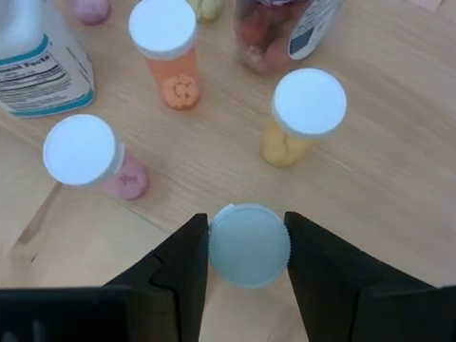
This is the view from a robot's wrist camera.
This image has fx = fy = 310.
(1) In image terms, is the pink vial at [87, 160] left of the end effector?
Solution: yes
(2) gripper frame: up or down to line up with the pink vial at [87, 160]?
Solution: up
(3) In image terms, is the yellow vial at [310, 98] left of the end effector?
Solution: no
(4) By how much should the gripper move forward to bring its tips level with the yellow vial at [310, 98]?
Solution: 0.017 m
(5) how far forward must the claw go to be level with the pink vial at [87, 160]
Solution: 0.005 m
